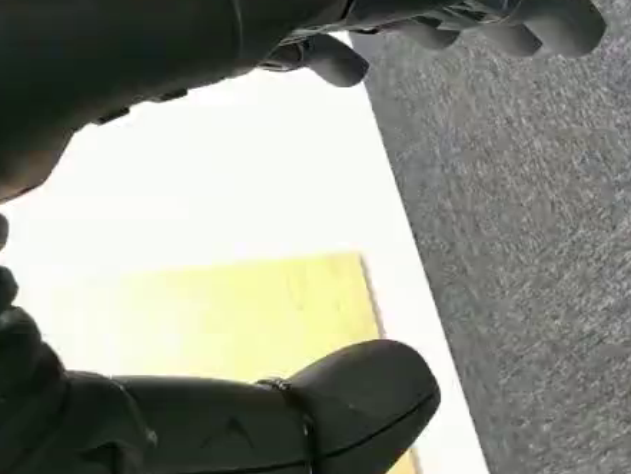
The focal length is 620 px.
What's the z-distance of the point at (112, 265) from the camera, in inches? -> ~34.5 in
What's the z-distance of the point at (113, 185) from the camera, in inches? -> ~36.1 in
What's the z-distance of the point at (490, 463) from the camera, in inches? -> ~33.1 in
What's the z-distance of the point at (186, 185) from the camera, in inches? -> ~37.0 in
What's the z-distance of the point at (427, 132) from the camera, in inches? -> ~34.9 in
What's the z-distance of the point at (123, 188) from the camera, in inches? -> ~36.2 in
